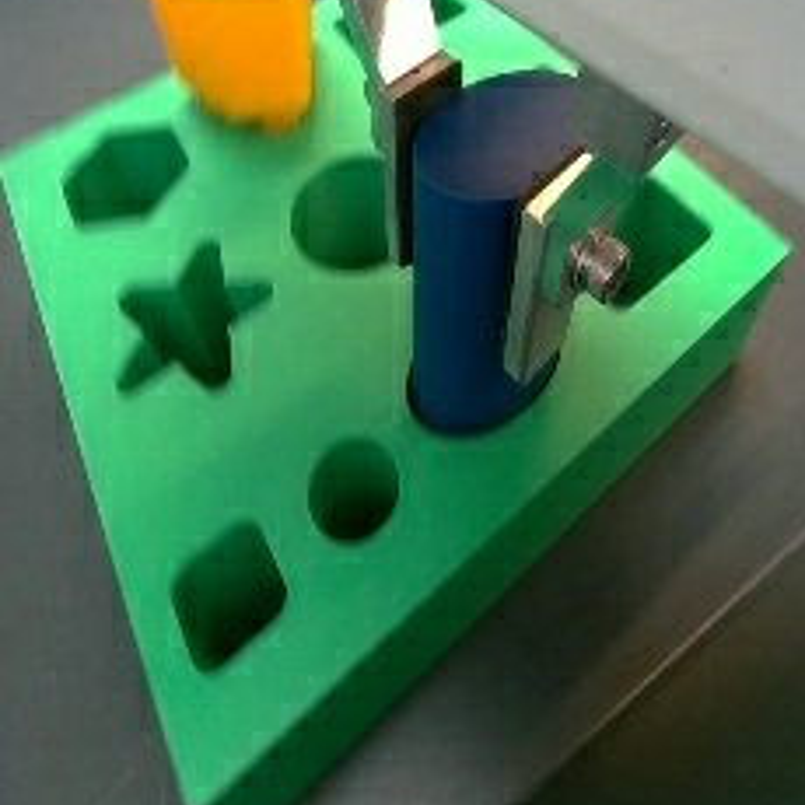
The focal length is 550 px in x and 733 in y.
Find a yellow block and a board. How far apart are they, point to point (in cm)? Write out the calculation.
Yellow block: pixel (229, 33), depth ≈ 20.3 cm
Board: pixel (666, 355), depth ≈ 18.0 cm
Difference across the image ≈ 17.9 cm
Depth difference = 20.3 - 18.0 = 2.3 cm
Straight-line distance = √(difference across the image² + depth difference²) = √(17.9² + 2.3²) = 18.0 cm
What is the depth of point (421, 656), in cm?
17.5
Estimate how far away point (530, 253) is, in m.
0.116
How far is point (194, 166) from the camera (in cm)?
22.9
